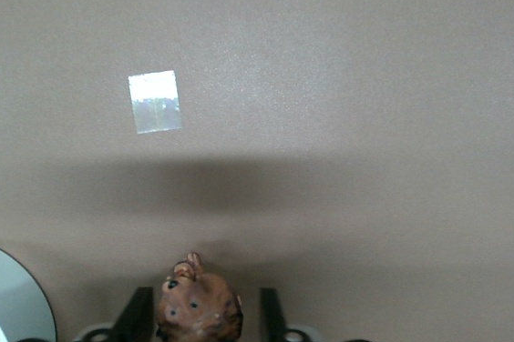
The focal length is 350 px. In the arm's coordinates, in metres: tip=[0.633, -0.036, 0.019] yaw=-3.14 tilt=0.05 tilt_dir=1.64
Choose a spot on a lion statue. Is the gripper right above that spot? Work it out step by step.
Lion statue: pixel (197, 321)
Going straight down, the gripper lands at: (205, 307)
Offset right in the picture ≈ 0.000 m
Offset up in the picture ≈ 0.016 m (measured in the arm's xy plane; from this camera angle, the point appears below the landing spot)
Picture right, in the arm's axes = (cos(yaw), sin(yaw)) = (cos(-3.14), sin(-3.14)) = (-1.000, -0.002)
Picture up, in the arm's axes = (-sin(yaw), cos(yaw)) = (0.002, -1.000)
Move = offset right · picture right + offset up · picture up = 0.000 · (-1.000, -0.002) + 0.016 · (0.002, -1.000) = (0.000, -0.016) m
Goal = tip + move = (0.633, -0.036) + (0.000, -0.016) = (0.633, -0.052) m
Length of the move = √(0.000² + (-0.016)²) = 0.016 m
Lined up (within 0.02 m)? 0.016 < 0.02, so yes
